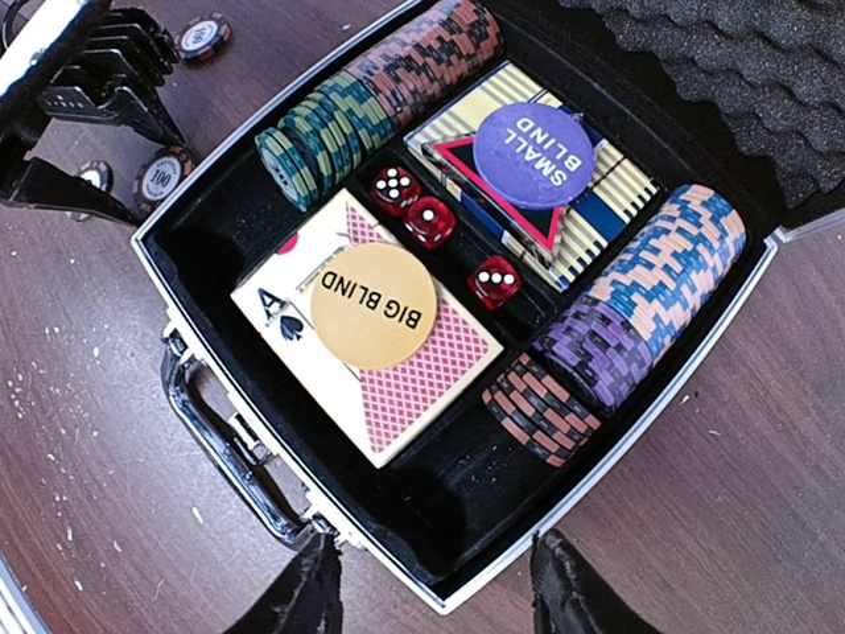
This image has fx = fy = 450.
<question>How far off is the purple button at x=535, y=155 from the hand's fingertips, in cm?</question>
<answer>13.7 centimeters.</answer>
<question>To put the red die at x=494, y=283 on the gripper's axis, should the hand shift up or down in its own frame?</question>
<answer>Up.</answer>
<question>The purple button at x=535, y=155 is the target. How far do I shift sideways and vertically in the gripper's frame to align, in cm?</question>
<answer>3.8 centimeters right; 7.8 centimeters up.</answer>
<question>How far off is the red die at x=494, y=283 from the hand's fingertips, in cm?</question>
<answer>10.4 centimeters.</answer>
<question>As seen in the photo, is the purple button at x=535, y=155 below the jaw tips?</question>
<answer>No.</answer>
